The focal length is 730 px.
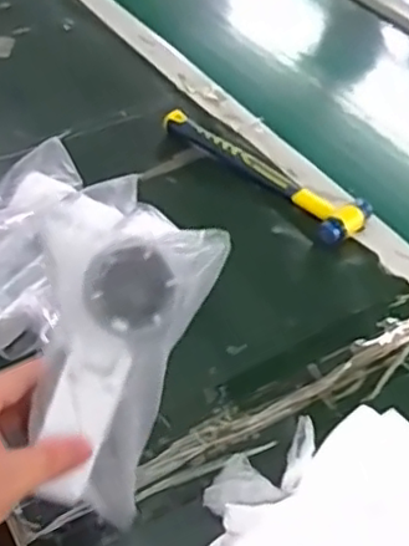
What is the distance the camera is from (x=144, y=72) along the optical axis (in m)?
0.901

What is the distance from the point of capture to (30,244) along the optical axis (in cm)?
60.7

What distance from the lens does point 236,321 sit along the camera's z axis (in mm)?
635

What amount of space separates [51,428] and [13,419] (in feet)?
0.125

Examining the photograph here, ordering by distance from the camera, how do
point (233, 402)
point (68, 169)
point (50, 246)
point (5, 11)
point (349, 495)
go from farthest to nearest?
point (5, 11) → point (68, 169) → point (233, 402) → point (349, 495) → point (50, 246)

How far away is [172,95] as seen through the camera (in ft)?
2.806

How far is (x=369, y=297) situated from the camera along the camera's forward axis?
0.669 metres

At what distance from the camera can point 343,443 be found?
49.6 cm

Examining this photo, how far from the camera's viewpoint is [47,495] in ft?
1.406

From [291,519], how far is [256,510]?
2.3 centimetres

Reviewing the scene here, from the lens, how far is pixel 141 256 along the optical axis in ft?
1.376

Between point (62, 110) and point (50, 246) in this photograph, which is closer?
point (50, 246)

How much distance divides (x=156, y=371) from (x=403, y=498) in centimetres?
17.8

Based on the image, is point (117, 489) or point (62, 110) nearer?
point (117, 489)

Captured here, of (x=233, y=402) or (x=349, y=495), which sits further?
(x=233, y=402)

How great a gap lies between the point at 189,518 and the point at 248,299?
0.735 feet

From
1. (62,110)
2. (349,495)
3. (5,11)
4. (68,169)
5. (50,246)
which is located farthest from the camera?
(5,11)

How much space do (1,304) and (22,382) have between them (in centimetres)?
16.0

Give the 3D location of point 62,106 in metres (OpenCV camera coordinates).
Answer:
(-0.165, -0.190, 0.847)

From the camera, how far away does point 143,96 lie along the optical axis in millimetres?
858

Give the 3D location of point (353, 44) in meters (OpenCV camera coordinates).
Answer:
(0.435, -0.676, 2.347)

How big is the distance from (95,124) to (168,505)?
47.4 cm

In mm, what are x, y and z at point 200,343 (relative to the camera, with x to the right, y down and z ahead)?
(-4, 60, 610)
